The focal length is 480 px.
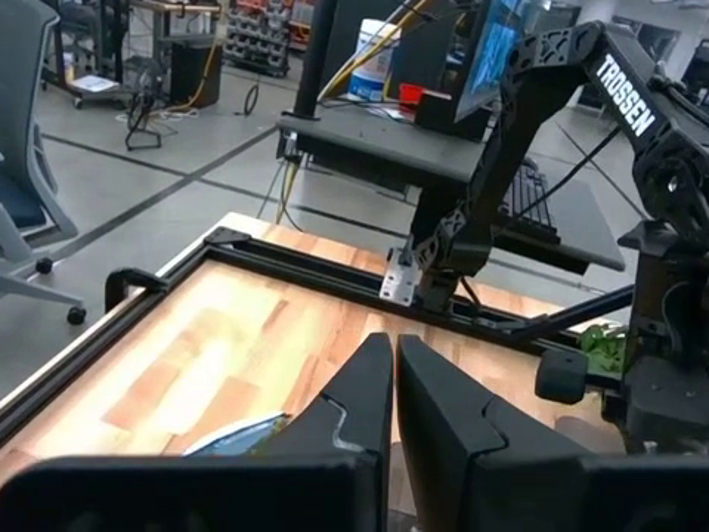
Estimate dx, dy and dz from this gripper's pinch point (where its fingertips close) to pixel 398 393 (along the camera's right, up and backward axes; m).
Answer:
(-0.001, -0.004, 0.018)

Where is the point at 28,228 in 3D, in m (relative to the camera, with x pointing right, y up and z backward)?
(-0.999, 0.115, -1.445)

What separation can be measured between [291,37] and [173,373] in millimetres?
5253

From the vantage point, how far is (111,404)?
484mm

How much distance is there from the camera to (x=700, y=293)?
0.34 m

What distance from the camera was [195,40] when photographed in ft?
12.87

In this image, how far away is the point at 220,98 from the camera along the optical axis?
4.65 meters

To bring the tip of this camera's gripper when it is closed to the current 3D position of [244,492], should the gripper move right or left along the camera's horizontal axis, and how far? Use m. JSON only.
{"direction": "left", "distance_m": 0.017}

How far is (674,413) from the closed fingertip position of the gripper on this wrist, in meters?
0.30

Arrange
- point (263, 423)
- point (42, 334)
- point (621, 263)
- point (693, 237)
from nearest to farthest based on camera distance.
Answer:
point (693, 237) → point (263, 423) → point (621, 263) → point (42, 334)

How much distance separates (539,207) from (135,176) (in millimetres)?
2534

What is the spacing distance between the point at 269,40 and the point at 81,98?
2143 millimetres

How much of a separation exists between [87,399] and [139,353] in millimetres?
81

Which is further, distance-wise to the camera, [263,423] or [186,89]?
[186,89]

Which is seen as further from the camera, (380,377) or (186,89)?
(186,89)

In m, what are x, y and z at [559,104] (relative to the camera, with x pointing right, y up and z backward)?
(0.229, 0.181, -0.537)

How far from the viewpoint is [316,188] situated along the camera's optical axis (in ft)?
11.17

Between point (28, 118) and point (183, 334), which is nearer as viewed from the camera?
point (183, 334)

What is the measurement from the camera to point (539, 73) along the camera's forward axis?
511 mm

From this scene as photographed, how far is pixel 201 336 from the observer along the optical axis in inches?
23.66

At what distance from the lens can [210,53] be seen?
398.4 centimetres

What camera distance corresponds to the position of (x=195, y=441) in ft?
1.54

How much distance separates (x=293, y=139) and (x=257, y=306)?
515 mm

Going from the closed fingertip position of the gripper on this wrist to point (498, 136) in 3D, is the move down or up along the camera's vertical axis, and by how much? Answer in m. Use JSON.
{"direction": "up", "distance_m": 0.176}

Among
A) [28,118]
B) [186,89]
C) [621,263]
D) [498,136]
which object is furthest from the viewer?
[186,89]

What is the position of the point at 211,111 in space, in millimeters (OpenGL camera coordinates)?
(-1285, 1388, -4294)

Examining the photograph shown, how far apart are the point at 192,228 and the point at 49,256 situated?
67.3 centimetres
